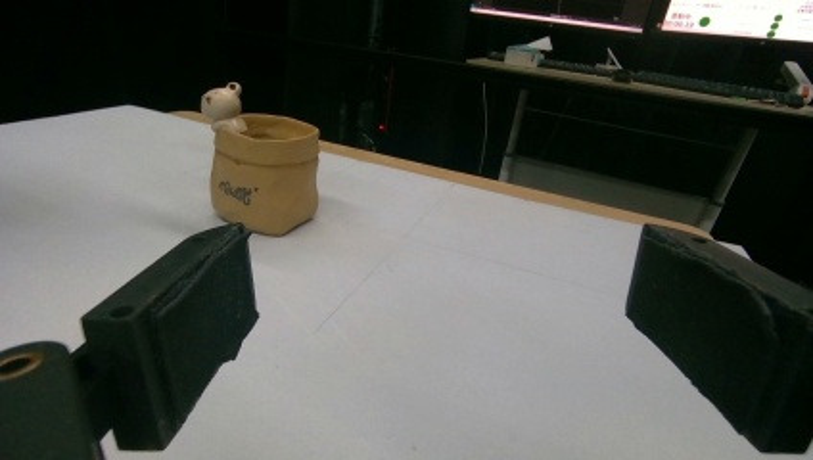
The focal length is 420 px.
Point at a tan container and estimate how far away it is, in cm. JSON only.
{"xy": [267, 158], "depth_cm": 29.4}
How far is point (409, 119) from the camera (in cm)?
192.6
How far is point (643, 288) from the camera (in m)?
0.088
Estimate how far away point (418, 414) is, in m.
0.192
